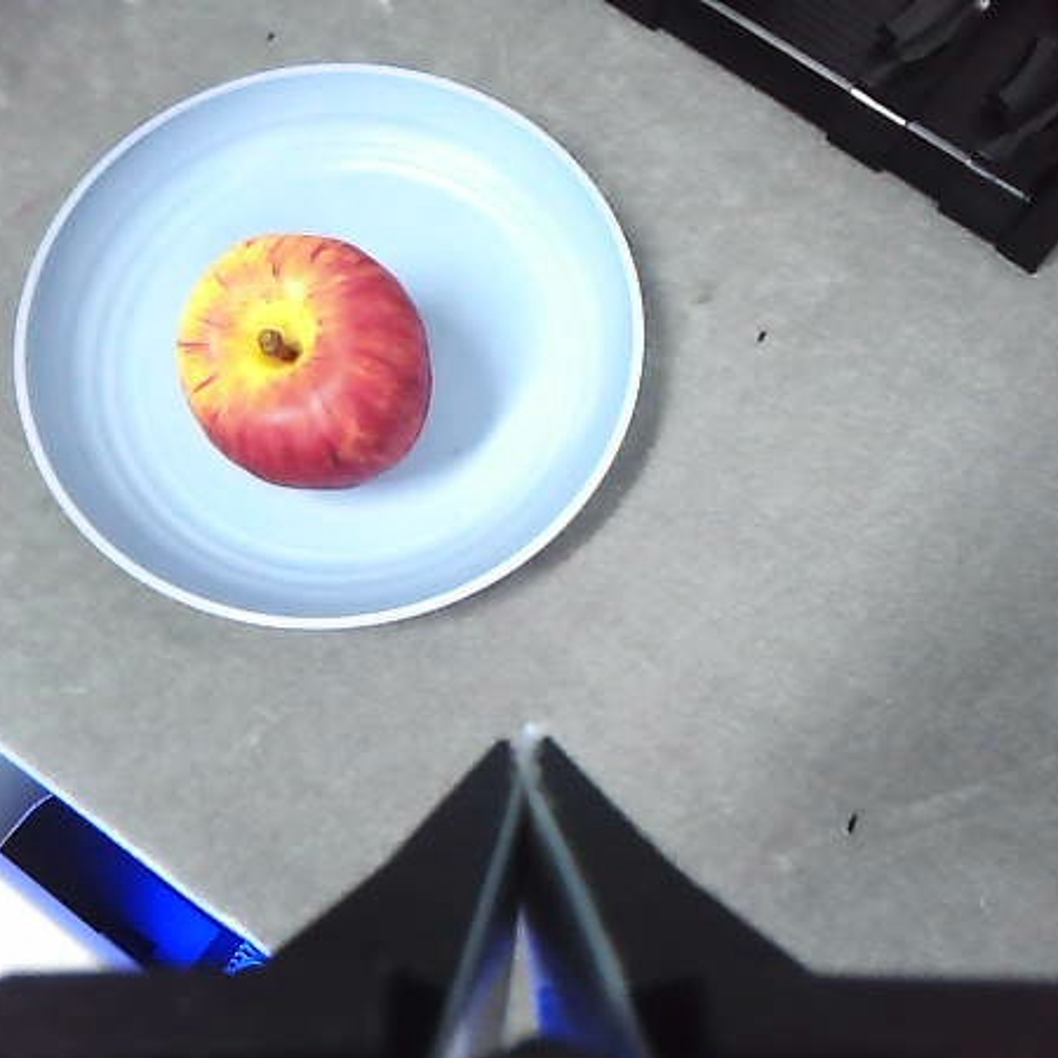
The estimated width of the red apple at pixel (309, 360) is 6.9 cm.
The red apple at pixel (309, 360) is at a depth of 28.9 cm.
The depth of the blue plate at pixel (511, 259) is 37.5 cm.
